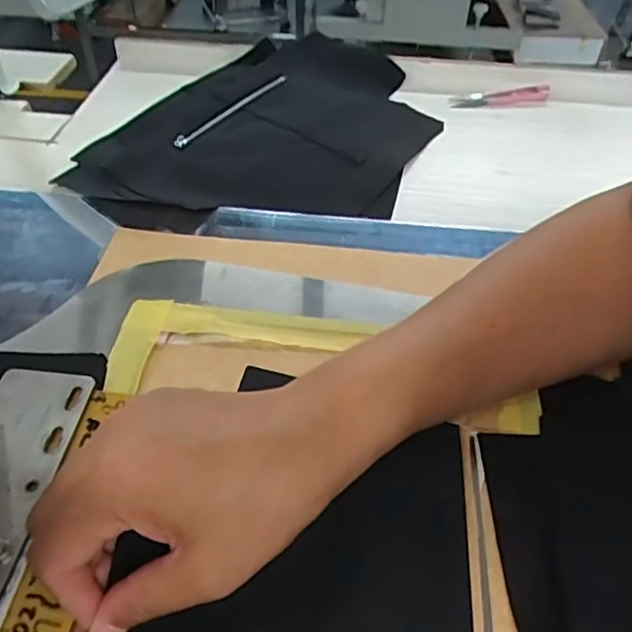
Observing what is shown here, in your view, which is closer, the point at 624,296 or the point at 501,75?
the point at 624,296

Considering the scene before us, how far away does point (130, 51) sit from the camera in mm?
637

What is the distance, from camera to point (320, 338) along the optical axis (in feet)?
1.153

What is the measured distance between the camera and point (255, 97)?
1.815 ft

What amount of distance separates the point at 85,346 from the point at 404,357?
608 millimetres

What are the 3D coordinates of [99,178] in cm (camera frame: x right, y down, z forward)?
(-17.4, -11.1, 47.2)

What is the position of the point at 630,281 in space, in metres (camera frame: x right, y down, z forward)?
(0.154, -0.017, 0.289)

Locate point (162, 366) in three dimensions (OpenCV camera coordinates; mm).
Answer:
(-88, 29, 338)

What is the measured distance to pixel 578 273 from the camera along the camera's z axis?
0.934ft

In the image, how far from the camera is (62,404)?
30.4cm

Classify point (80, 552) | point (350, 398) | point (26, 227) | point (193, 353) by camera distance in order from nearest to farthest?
point (80, 552) → point (350, 398) → point (193, 353) → point (26, 227)

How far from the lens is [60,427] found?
295 mm

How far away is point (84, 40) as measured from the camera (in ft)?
7.368

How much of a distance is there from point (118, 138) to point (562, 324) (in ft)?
1.323

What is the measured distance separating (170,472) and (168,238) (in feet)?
0.779

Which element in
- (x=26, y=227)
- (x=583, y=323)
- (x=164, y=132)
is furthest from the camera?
(x=164, y=132)

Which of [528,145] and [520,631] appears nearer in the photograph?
[520,631]

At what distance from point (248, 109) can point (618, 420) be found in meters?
0.400

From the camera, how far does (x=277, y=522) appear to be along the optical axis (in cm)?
21.8

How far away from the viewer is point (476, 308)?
274mm

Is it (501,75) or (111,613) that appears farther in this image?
(501,75)

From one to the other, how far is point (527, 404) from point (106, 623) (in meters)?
0.227

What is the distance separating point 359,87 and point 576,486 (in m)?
0.453
